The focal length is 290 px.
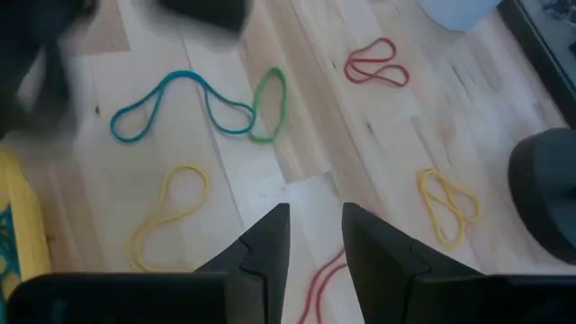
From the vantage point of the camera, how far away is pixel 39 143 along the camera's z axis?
199mm

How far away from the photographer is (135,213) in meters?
0.203

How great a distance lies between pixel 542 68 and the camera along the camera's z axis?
0.398 metres

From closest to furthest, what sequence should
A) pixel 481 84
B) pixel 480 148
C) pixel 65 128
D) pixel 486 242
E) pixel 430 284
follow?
pixel 430 284 < pixel 65 128 < pixel 486 242 < pixel 480 148 < pixel 481 84

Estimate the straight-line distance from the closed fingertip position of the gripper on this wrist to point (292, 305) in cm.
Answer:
13.5

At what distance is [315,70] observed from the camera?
289mm

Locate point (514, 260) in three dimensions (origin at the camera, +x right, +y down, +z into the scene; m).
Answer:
(0.224, 0.096, 0.288)

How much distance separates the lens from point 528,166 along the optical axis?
0.311 meters

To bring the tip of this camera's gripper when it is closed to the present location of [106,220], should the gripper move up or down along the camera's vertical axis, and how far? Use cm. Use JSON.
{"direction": "down", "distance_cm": 2.0}

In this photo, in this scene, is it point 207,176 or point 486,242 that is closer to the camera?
point 207,176

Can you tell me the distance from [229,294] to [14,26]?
12.1cm

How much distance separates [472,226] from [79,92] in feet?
1.189

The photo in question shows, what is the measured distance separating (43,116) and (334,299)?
0.251 meters

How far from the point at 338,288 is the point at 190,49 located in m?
0.236

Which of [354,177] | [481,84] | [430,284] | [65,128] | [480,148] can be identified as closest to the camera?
[430,284]

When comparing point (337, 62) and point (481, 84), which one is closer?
point (337, 62)

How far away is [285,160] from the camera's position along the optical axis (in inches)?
9.80

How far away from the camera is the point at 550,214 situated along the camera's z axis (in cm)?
28.8

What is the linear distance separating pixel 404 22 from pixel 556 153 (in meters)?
0.225

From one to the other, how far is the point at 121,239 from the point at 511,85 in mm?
467

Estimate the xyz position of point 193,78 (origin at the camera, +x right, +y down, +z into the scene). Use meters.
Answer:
(-0.081, -0.072, 0.248)

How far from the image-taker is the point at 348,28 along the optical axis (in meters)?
0.321

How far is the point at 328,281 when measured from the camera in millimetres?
227

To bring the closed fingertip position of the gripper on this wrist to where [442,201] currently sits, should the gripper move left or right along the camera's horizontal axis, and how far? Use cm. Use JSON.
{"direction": "right", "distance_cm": 13.9}

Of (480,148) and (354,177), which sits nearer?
(354,177)

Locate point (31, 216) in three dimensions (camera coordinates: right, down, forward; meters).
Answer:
(-0.136, 0.028, 0.153)

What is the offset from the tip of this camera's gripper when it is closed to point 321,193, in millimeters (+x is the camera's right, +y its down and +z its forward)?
(17, 7, 140)
